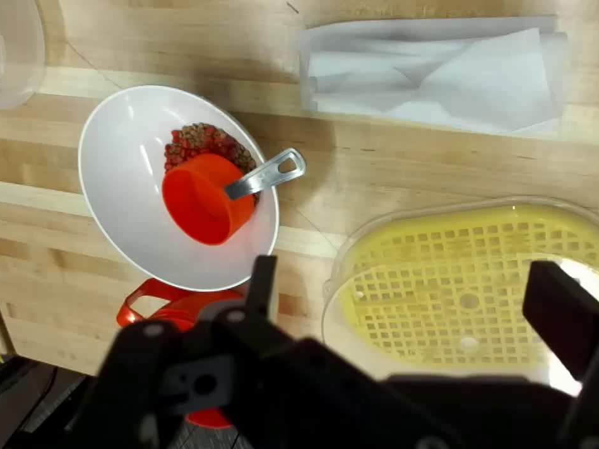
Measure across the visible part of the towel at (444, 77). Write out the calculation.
Actual size ≈ 18.6 cm
Opposite edges: (301, 81), (562, 74)
Apparent size = √((562 − 301)² + (81 − 74)²) = 261 px
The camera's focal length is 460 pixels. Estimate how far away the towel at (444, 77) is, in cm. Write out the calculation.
Distance = focal length × actual size ÷ apparent size = 460 × 18.6 ÷ 261 = 32.8 cm
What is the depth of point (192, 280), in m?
0.41
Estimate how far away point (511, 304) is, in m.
0.38
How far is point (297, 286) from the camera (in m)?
0.47
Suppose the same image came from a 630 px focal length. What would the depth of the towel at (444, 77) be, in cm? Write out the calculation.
Distance = focal length × actual size ÷ apparent size = 630 × 18.6 ÷ 261 = 44.9 cm
